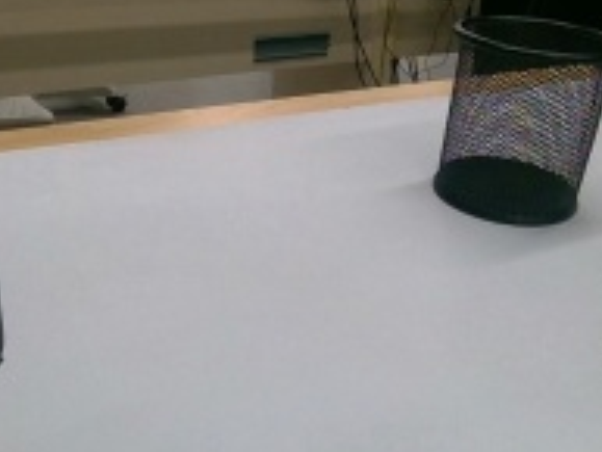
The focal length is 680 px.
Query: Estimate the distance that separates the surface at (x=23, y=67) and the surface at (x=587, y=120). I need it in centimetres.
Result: 130.5
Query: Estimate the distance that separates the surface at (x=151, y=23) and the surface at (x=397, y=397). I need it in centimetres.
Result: 138.5
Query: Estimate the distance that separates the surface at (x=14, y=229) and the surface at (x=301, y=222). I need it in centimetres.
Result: 15.3
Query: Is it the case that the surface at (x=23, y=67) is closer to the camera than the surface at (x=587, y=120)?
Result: no
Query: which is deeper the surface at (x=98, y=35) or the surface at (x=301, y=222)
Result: surface at (x=98, y=35)
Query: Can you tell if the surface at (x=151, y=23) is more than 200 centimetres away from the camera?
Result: no
